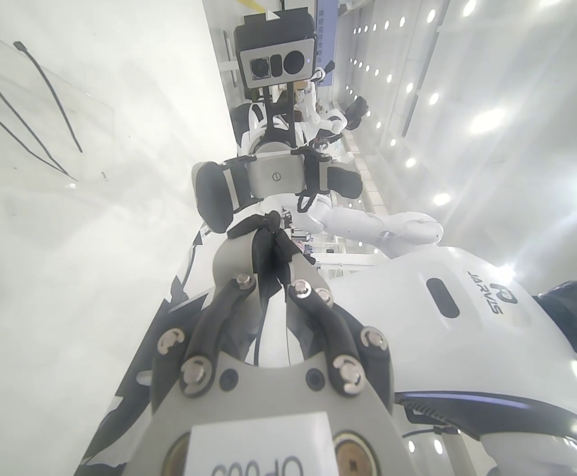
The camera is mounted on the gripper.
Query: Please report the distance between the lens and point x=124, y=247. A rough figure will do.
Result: It's 287 millimetres away.
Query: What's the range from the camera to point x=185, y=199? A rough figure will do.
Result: Around 430 millimetres.
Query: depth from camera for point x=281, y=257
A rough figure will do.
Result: Estimated at 109 millimetres.
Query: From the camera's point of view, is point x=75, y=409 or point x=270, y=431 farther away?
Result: That would be point x=75, y=409.
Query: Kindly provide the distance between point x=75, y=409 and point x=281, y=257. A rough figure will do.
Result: I get 317 millimetres.
